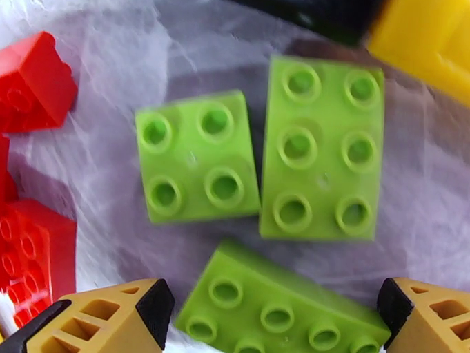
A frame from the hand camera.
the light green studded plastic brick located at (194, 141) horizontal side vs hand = left
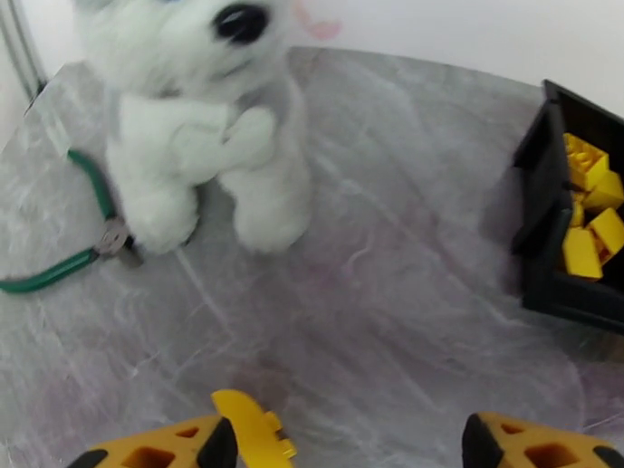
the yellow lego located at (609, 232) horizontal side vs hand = right
